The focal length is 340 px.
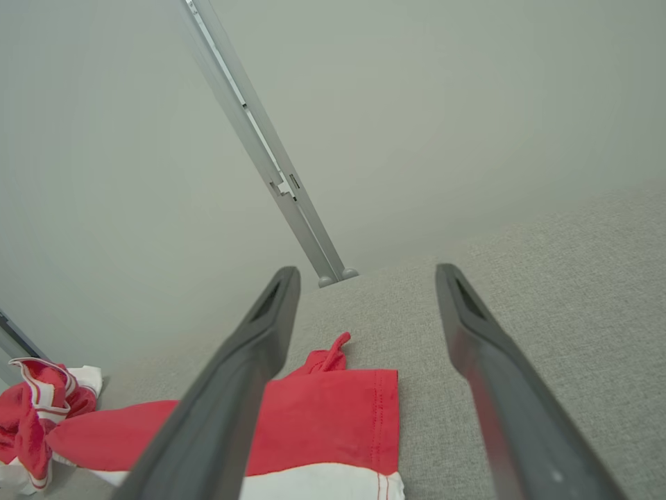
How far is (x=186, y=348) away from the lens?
1.806 feet

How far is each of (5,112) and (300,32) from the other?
2.385 feet

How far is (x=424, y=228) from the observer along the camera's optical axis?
77.9 cm

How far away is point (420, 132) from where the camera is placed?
2.256ft

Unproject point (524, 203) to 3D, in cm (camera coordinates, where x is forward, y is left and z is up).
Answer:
(71.2, -41.3, 10.1)

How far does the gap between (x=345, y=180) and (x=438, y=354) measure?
530 mm

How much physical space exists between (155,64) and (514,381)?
864mm

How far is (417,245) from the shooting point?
799mm

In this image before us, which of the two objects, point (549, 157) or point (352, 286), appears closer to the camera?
point (352, 286)

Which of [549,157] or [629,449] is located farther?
[549,157]

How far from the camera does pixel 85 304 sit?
105.1 cm

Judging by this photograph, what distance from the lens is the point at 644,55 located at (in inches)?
22.02

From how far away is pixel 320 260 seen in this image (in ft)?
2.847

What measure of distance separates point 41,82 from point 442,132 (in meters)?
0.880

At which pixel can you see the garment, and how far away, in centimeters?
[342,423], 25.5 centimeters

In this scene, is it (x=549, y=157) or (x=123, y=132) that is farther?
(x=123, y=132)

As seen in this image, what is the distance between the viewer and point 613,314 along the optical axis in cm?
24.8

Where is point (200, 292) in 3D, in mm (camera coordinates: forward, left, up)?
(963, 359, -116)
